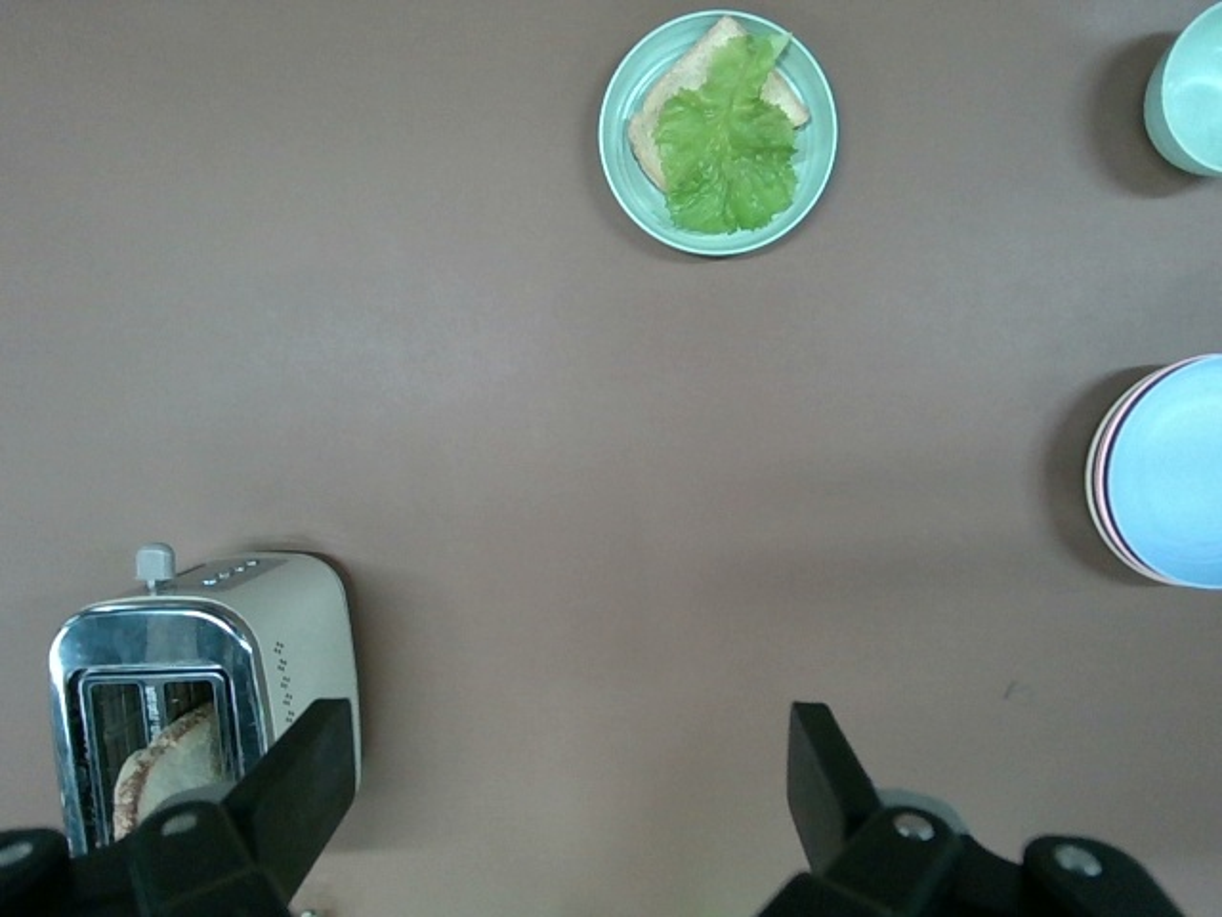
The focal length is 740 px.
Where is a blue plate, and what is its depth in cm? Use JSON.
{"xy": [1165, 463], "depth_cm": 64.3}
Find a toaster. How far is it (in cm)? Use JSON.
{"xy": [239, 640], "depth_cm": 51.0}
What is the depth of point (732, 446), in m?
0.665
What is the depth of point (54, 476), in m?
0.680
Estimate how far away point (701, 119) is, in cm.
60.9
